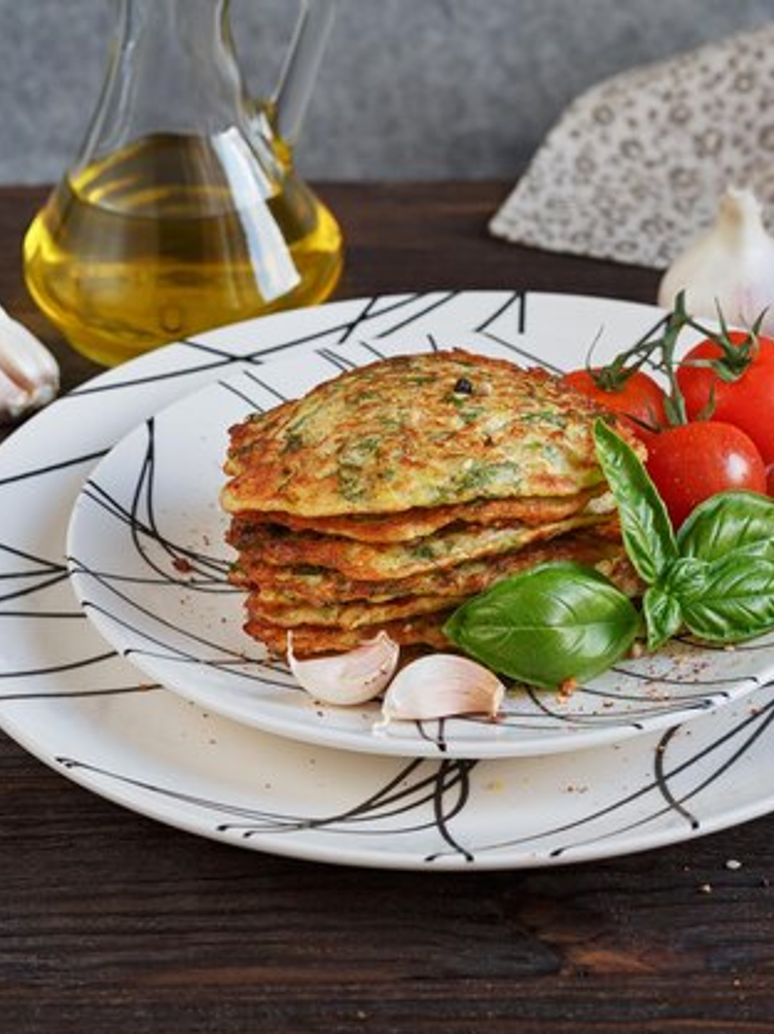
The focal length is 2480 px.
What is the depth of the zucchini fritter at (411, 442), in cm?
62.2
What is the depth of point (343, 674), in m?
0.60
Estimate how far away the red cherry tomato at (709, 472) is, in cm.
66.5
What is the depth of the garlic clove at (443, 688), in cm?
59.3
